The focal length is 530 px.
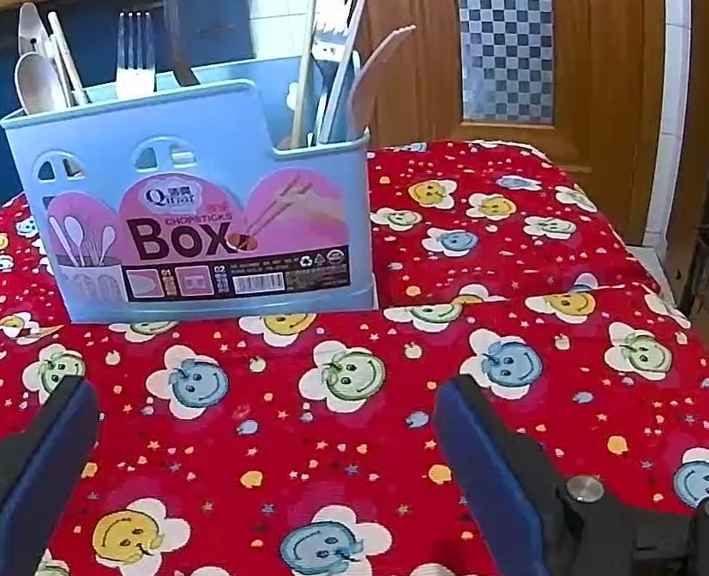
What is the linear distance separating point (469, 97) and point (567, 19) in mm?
353

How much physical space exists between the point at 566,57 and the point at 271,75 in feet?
3.960

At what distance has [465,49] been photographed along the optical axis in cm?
126.0

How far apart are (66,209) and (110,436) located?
122 mm

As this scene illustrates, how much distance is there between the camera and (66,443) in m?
0.087

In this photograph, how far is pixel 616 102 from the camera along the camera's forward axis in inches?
48.08

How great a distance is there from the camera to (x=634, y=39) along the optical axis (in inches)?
43.89

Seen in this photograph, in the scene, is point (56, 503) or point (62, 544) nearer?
point (56, 503)

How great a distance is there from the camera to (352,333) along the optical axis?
0.260m

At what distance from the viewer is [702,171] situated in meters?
0.983

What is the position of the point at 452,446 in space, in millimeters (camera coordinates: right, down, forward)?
(22, 34, 108)

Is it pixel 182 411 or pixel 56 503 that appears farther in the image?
pixel 182 411

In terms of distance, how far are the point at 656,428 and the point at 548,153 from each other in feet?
4.275

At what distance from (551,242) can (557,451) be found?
181 millimetres

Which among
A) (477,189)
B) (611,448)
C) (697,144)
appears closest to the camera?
(611,448)

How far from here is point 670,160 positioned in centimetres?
124.3

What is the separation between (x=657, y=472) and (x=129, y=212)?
267 millimetres

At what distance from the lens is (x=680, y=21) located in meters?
1.042

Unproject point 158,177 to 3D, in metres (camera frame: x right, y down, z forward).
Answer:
(-0.093, -0.053, 0.234)

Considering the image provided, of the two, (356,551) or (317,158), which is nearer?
(356,551)

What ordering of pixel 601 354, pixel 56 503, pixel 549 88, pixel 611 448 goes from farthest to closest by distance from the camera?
pixel 549 88
pixel 601 354
pixel 611 448
pixel 56 503

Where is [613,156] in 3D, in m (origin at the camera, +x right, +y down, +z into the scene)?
(0.731, -0.341, 1.303)

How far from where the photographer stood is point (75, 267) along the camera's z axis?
10.46 inches
